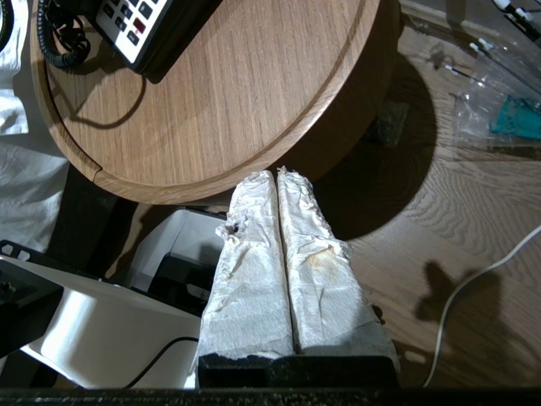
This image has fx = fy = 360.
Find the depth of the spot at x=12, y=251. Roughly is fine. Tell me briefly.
Around 61 centimetres.

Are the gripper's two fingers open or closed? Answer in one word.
Closed

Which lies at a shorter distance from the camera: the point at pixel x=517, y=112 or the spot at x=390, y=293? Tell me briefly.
Going with the point at pixel x=517, y=112.

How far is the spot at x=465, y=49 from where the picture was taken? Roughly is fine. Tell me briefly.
About 79 centimetres from the camera.

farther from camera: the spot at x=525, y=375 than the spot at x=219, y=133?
yes

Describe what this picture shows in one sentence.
A gripper with two fingers wrapped in worn whitish tape points toward a round wooden table with a dark telephone on it, with a wood-look floor, a white bin-like container and some cables around it.

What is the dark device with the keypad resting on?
It is on the round wooden table.

